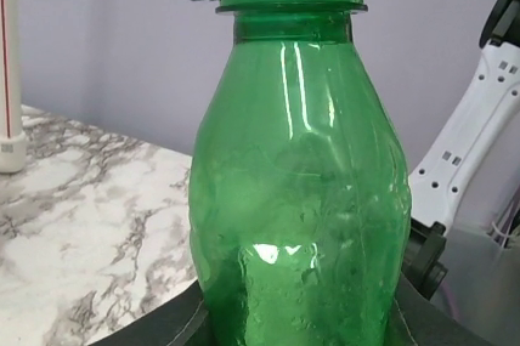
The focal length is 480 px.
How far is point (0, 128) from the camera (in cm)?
50.5
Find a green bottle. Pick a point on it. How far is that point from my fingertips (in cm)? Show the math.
Where the fingertips would meet: at (308, 266), depth ~ 14.9 cm
Green bottle: at (301, 226), depth ~ 9.3 cm
Ahead = object depth - fingertip depth = 9.3 - 14.9 = -5.6 cm
Right of the fingertips ~ 0.1 cm
Down from the fingertips ~ -1.5 cm
Straight-line distance = sqrt(ahead**2 + right**2 + down**2) = sqrt((-5.6)**2 + 0.1**2 + (-1.5)**2) = 5.8 cm
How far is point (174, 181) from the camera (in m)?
0.634
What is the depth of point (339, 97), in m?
0.097
